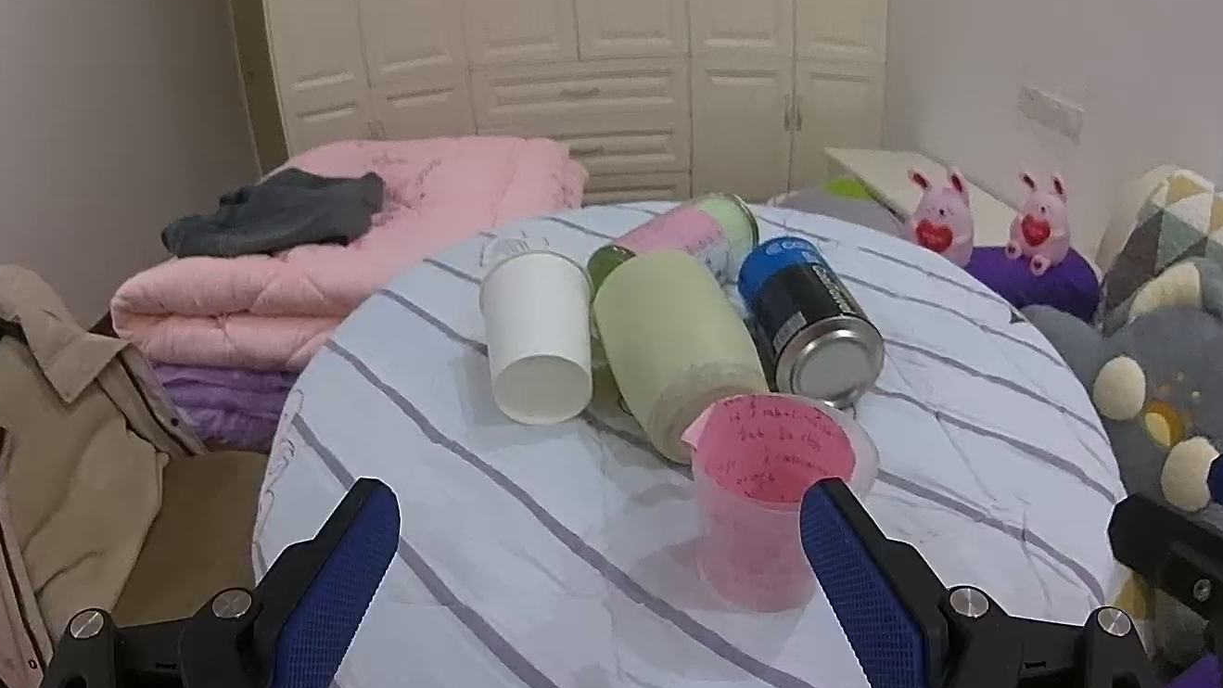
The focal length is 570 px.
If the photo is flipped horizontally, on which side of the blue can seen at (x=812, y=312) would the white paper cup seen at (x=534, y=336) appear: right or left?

right

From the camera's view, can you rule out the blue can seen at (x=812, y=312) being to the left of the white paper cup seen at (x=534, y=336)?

yes

